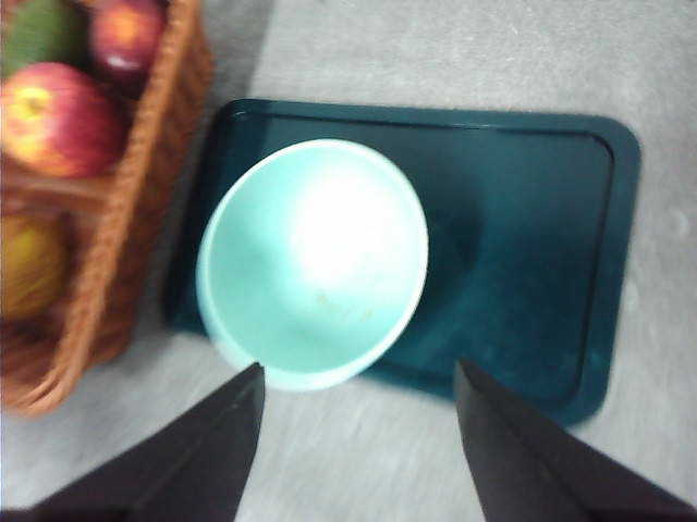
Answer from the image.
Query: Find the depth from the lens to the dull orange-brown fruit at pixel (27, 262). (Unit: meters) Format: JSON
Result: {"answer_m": 0.310}
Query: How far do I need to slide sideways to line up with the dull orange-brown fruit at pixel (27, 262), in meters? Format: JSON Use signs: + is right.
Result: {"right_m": -0.208}
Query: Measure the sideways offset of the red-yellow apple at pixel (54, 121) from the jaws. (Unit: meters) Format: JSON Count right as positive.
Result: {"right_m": -0.183}
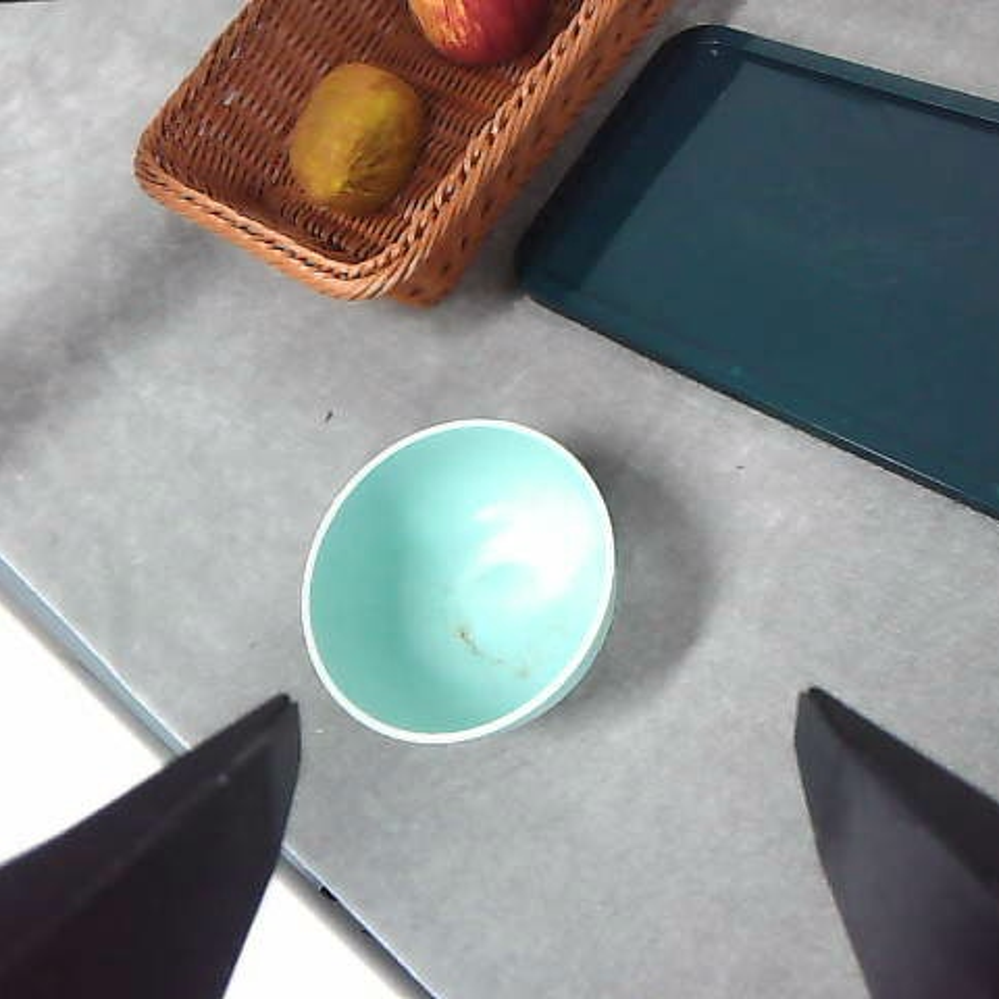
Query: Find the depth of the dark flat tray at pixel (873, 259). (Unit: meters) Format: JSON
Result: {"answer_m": 0.386}
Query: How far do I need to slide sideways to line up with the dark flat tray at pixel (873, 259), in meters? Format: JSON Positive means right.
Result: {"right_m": 0.133}
